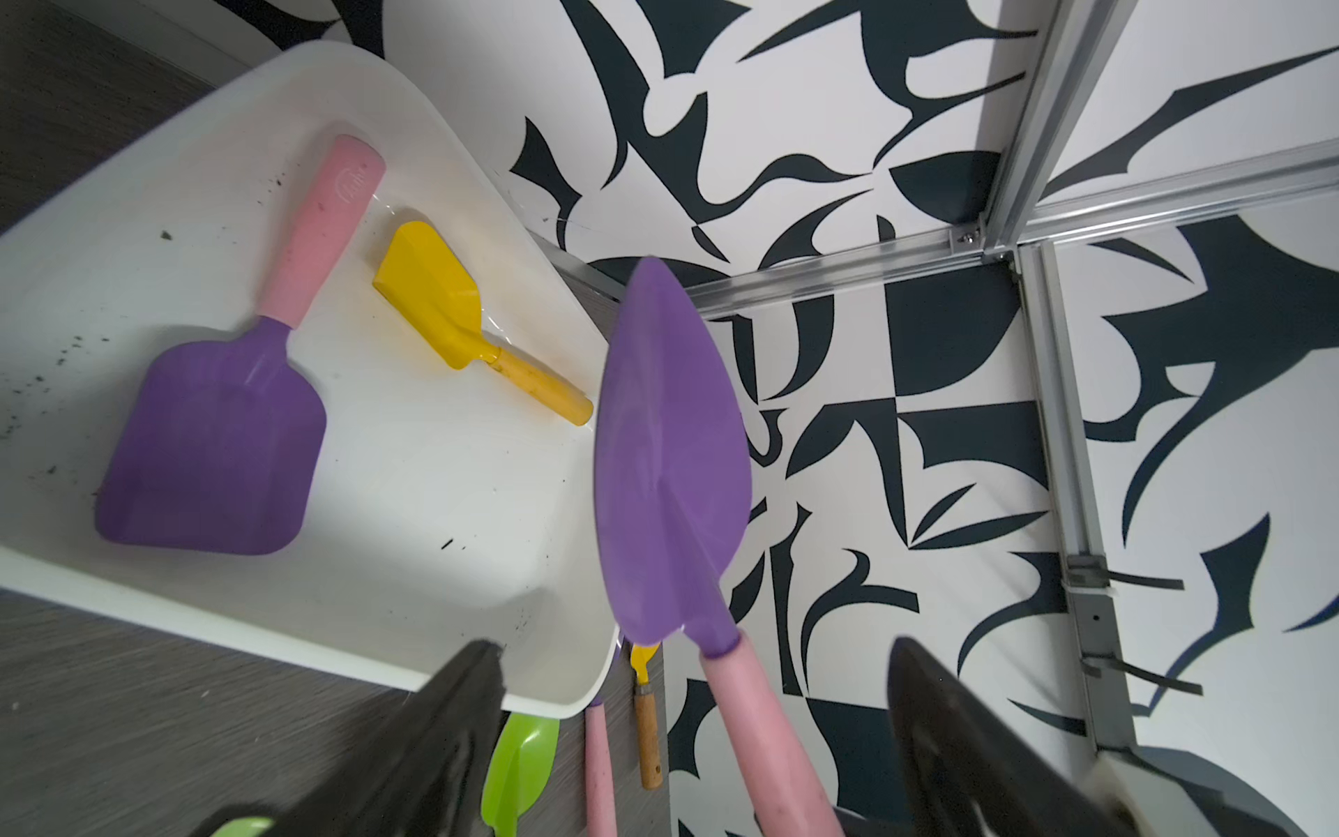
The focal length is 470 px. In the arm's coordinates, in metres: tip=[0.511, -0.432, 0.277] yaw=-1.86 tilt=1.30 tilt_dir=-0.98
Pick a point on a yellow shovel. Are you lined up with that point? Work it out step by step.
Yellow shovel: at (425, 283)
Spot straight below the gripper: (217, 641)
Error right in the image ≈ 0.064 m
Error up in the image ≈ 0.185 m
Image right, in the arm's axes = (cos(yaw), sin(yaw)) = (cos(-1.86), sin(-1.86)) = (-0.285, -0.958)
Image up, in the arm's axes = (-sin(yaw), cos(yaw)) = (0.958, -0.285)
Move = error right × image right + error up × image up = 0.064 × (-0.285, -0.958) + 0.185 × (0.958, -0.285) = (0.159, -0.114) m
Target = tip + move = (0.511, -0.432) + (0.159, -0.114) = (0.670, -0.546) m
Distance to move = √(0.159² + (-0.114)²) = 0.196 m
Lined up (within 0.02 m)? 0.196 ≥ 0.02, so no
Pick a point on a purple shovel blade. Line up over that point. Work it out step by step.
Purple shovel blade: at (206, 483)
Spot straight below the gripper: (217, 641)
Error right in the image ≈ 0.000 m
Error up in the image ≈ 0.055 m
Image right, in the arm's axes = (cos(yaw), sin(yaw)) = (cos(-1.86), sin(-1.86)) = (-0.285, -0.958)
Image up, in the arm's axes = (-sin(yaw), cos(yaw)) = (0.958, -0.285)
Move = error right × image right + error up × image up = 0.000 × (-0.285, -0.958) + 0.055 × (0.958, -0.285) = (0.053, -0.016) m
Target = tip + move = (0.511, -0.432) + (0.053, -0.016) = (0.564, -0.448) m
Distance to move = √(0.053² + (-0.016)²) = 0.055 m
Already lined up (within 0.02 m)? 0.055 ≥ 0.02, so no
